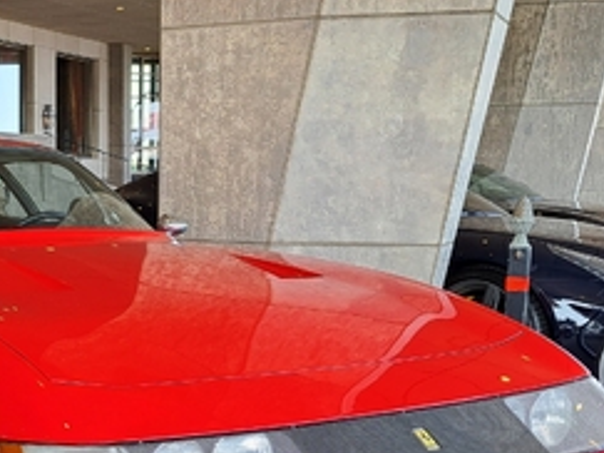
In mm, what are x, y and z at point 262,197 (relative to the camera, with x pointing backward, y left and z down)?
(-6298, 229, -156)

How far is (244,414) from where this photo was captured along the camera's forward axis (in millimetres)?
2169

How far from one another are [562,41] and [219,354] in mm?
13759

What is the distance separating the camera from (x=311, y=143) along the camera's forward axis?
6186mm

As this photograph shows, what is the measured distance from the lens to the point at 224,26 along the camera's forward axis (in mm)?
6436

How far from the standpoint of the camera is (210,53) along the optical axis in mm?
6472

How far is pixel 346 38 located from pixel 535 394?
3814mm

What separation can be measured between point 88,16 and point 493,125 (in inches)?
545

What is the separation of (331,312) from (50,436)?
99 centimetres

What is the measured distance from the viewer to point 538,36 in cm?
1547

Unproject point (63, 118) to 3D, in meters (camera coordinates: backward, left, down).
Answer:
(-32.31, 6.95, -3.17)

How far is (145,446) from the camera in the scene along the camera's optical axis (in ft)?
6.70

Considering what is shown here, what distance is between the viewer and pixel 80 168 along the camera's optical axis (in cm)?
413

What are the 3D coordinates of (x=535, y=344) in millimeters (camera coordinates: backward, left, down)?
(-2876, -573, 298)

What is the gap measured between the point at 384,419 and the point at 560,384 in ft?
1.84

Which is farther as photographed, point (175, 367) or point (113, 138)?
point (113, 138)

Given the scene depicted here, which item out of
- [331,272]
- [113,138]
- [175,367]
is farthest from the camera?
[113,138]

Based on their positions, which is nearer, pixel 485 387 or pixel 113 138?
pixel 485 387

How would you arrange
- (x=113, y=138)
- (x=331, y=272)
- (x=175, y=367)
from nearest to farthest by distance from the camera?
(x=175, y=367), (x=331, y=272), (x=113, y=138)

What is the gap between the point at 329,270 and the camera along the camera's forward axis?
3.45 metres

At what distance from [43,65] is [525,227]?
86.0ft

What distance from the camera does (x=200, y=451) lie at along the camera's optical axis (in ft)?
6.81

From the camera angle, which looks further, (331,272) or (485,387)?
(331,272)
